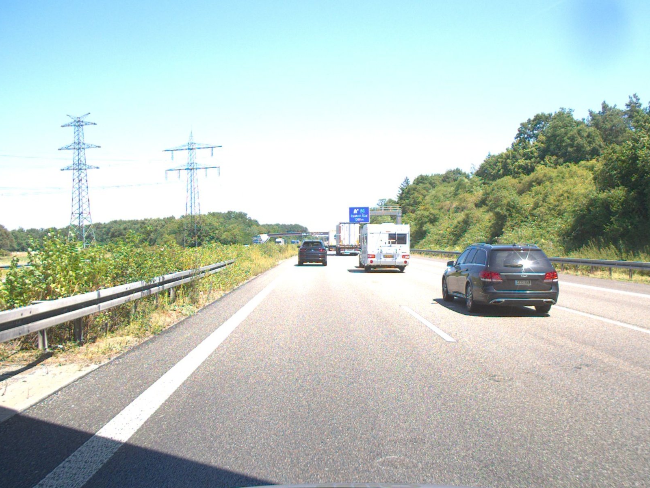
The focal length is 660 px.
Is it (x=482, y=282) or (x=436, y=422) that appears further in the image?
(x=482, y=282)

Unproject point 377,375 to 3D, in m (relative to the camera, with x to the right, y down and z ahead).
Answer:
(0.63, 1.49, 7.78)

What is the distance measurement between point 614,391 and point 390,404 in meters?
2.55

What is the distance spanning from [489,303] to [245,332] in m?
5.10

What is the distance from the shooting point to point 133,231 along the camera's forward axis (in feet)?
43.7

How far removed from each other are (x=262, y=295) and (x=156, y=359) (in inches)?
413

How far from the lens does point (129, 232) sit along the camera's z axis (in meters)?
13.3

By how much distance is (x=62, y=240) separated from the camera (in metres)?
9.77

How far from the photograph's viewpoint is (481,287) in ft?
46.0

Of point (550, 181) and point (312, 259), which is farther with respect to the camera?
point (550, 181)

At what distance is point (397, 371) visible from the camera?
786 cm

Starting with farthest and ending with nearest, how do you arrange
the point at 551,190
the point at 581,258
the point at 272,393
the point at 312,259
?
the point at 551,190 > the point at 312,259 > the point at 581,258 > the point at 272,393

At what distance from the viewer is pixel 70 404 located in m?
6.25

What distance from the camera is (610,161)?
40.6 metres

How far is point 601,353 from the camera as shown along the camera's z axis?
9.15 metres

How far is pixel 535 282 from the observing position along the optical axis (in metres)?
12.7

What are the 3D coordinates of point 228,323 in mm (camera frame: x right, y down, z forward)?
(-1843, 1450, 12552)

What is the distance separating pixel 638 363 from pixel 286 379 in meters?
4.54

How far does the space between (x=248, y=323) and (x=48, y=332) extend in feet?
14.7

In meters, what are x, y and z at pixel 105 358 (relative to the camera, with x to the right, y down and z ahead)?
(-2.91, 1.44, 8.75)

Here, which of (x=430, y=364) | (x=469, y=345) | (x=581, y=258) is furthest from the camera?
(x=581, y=258)

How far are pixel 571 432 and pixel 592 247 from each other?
35631mm

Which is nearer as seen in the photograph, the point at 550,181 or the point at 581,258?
the point at 581,258
